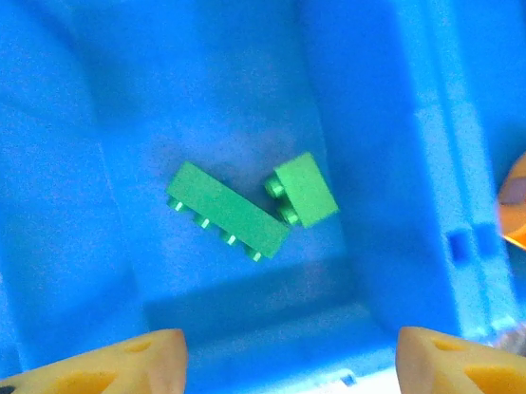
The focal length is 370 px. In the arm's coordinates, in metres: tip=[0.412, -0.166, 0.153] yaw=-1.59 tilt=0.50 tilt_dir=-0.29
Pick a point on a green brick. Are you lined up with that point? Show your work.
Green brick: at (195, 190)
Spot straight below the gripper: (259, 275)
Offset right in the image ≈ -0.034 m
Offset up in the image ≈ 0.047 m
Image right, in the arm's axes = (cos(yaw), sin(yaw)) = (cos(-1.59), sin(-1.59)) = (-0.019, -1.000)
Image up, in the arm's axes = (-sin(yaw), cos(yaw)) = (1.000, -0.019)
Move = offset right · image right + offset up · image up = -0.034 · (-0.019, -1.000) + 0.047 · (1.000, -0.019) = (0.048, 0.033) m
Target = tip + move = (0.412, -0.166) + (0.048, 0.033) = (0.460, -0.133) m
Length of the move = √(0.048² + 0.033²) = 0.058 m
Lined up (within 0.02 m)? 0.058 ≥ 0.02, so no
